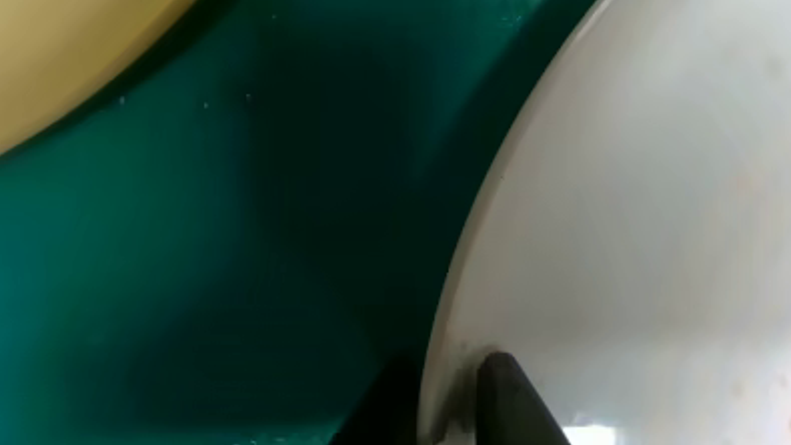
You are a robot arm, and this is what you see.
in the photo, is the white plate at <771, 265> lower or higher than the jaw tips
higher
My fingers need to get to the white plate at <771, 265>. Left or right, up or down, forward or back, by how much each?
right: 5.0 centimetres, up: 1.3 centimetres and forward: 1.1 centimetres
